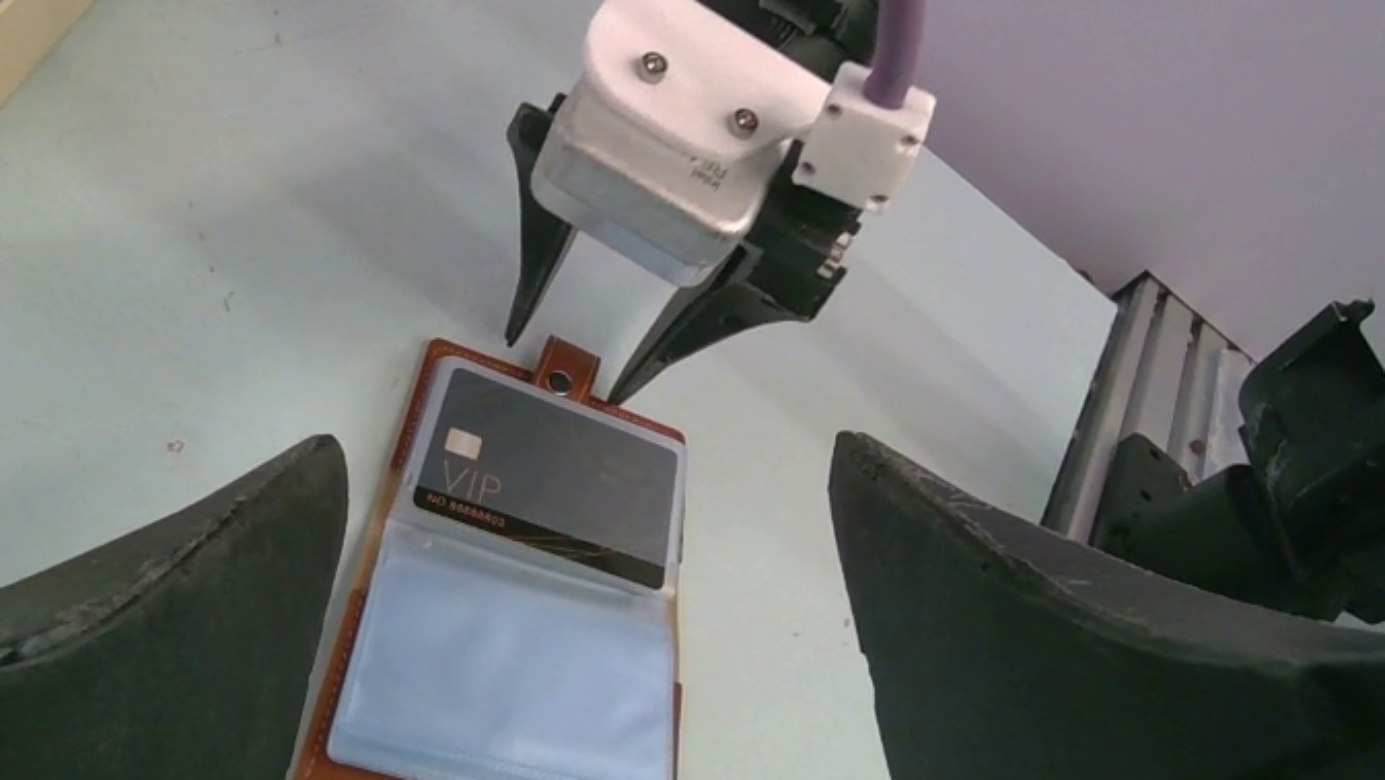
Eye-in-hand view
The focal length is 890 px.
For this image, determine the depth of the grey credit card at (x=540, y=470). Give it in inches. about 11.3 in
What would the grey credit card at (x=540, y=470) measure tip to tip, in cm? about 9.1 cm
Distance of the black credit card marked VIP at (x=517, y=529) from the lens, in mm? about 273 mm
